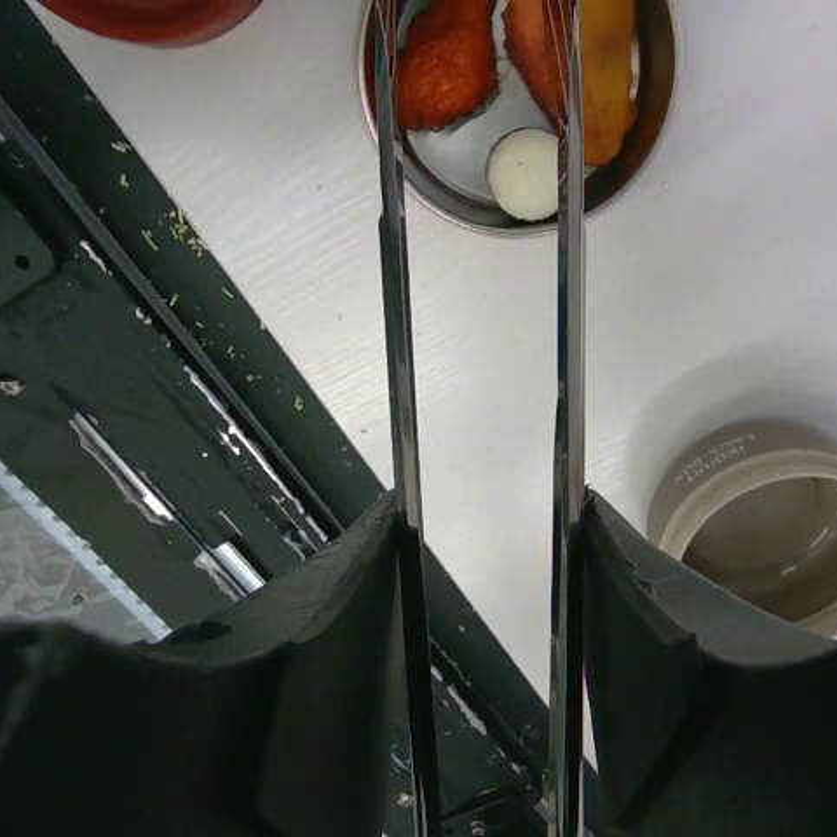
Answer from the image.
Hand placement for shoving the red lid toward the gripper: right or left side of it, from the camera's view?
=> left
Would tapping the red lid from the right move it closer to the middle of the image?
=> no
